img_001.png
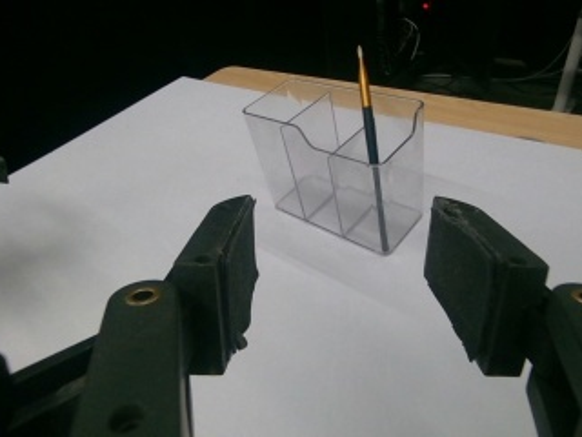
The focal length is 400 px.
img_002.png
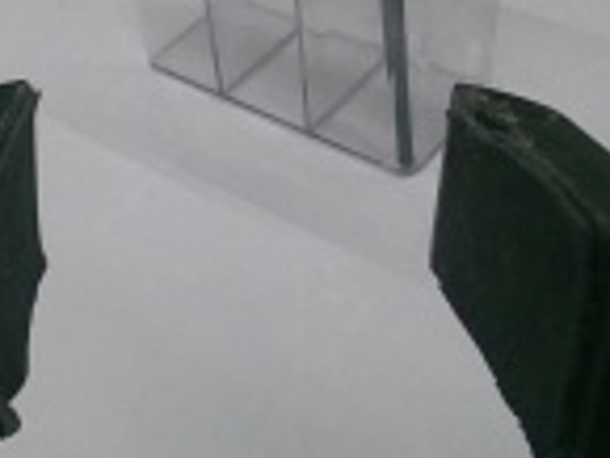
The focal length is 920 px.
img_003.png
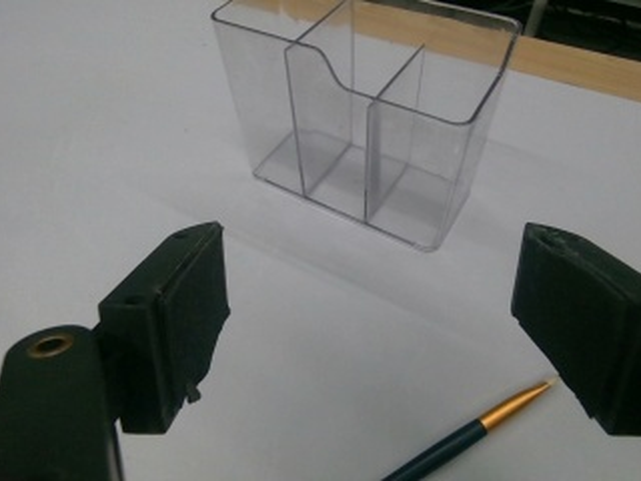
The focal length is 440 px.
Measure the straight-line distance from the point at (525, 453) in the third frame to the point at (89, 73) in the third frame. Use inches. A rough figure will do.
~16 inches

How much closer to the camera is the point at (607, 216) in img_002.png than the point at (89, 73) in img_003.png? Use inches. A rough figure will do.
11 inches

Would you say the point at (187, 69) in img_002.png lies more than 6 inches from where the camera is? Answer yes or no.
Yes

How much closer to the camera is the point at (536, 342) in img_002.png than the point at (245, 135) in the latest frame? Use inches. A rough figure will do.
6 inches

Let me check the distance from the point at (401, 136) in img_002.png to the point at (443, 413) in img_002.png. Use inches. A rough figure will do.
~4 inches

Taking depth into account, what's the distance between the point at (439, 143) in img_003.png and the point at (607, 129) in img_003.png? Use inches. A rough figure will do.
~7 inches

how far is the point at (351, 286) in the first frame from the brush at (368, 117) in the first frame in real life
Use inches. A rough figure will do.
~5 inches

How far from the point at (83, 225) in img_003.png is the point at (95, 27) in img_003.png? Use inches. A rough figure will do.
~10 inches

